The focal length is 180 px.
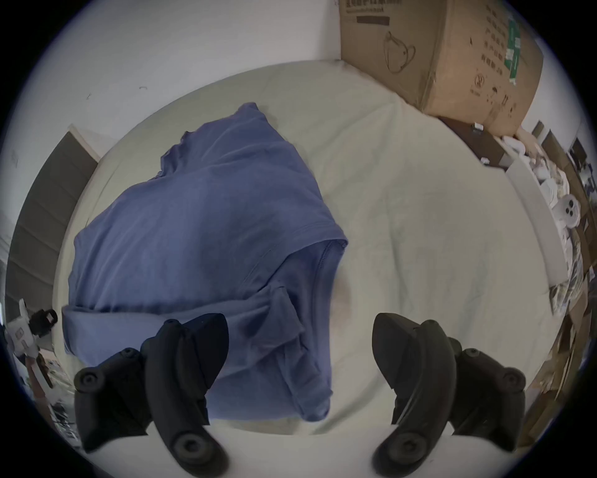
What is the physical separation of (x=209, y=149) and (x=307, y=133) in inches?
6.10

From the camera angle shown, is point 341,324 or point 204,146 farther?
point 204,146

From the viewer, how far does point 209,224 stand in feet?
0.717

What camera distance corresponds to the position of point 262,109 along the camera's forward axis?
0.285 m

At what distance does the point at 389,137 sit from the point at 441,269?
20.1 cm

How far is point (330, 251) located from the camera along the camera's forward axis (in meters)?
0.156

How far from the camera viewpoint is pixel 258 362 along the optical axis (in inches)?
5.93

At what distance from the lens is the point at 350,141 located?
215mm

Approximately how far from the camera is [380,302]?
0.440ft

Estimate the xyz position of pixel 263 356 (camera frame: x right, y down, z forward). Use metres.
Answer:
(-0.035, 0.118, 0.152)

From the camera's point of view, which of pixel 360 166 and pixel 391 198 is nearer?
pixel 391 198

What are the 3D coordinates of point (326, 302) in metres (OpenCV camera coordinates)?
(0.023, 0.052, 0.139)

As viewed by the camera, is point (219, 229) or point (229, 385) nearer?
point (229, 385)

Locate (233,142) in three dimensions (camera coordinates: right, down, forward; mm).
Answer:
(-96, -144, 226)

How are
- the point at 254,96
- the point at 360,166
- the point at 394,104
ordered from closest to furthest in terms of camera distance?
the point at 360,166, the point at 394,104, the point at 254,96

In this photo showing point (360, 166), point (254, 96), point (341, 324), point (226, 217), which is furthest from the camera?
point (254, 96)

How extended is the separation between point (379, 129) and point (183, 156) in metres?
0.322

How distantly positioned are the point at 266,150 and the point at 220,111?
25.1 centimetres

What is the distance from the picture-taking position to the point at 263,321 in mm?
166

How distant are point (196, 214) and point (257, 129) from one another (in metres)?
0.158

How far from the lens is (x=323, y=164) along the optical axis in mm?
200

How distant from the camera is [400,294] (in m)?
0.134

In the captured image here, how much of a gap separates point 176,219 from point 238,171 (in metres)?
0.131
